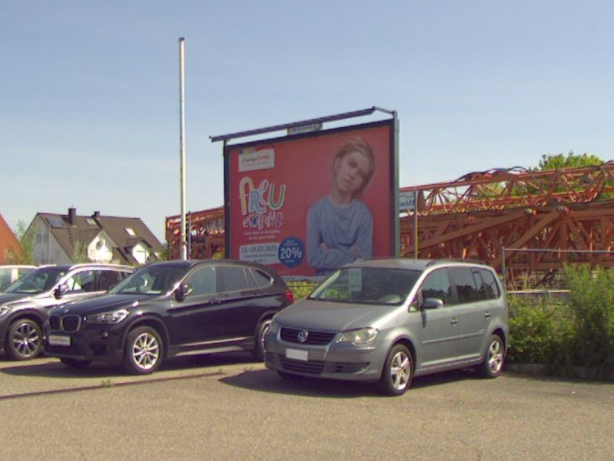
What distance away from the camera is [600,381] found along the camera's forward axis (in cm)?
1200

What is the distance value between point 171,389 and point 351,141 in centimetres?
708

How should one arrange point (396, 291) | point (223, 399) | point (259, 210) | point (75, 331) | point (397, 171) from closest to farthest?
point (223, 399) < point (75, 331) < point (396, 291) < point (397, 171) < point (259, 210)

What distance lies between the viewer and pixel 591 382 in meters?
11.7

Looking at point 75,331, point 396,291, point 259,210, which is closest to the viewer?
point 75,331

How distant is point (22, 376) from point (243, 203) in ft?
23.2

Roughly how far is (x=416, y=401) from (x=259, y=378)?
81.7 inches

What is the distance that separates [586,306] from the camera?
42.5 feet

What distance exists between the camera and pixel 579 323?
12.9 m

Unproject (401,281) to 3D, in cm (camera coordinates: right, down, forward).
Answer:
(141, 77, 1301)

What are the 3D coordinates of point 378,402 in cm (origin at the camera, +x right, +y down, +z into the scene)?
(77, 185, 929)

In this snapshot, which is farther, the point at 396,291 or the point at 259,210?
the point at 259,210

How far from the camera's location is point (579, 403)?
991 centimetres

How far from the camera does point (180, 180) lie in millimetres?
16607

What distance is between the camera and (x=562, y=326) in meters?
13.0

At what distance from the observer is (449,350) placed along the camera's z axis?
437 inches

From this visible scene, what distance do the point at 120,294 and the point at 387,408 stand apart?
4.34 meters

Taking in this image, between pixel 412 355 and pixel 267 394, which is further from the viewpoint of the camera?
pixel 412 355

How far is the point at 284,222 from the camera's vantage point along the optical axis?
52.0ft

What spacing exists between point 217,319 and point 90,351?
7.28ft

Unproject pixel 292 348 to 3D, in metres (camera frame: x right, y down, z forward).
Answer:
(-0.20, 1.39, 10.05)

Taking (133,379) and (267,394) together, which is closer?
(267,394)

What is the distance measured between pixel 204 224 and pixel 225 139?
361 inches
